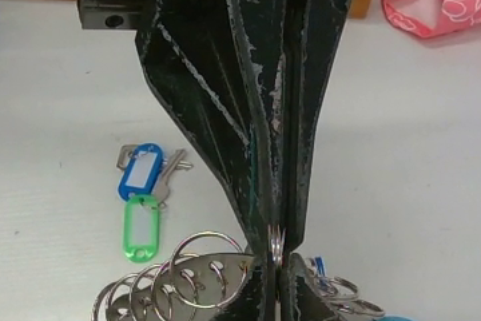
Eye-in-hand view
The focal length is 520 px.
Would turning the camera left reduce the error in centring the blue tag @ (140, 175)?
yes
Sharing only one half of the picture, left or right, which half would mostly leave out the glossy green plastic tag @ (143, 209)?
right
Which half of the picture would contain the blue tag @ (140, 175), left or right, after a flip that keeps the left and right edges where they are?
left
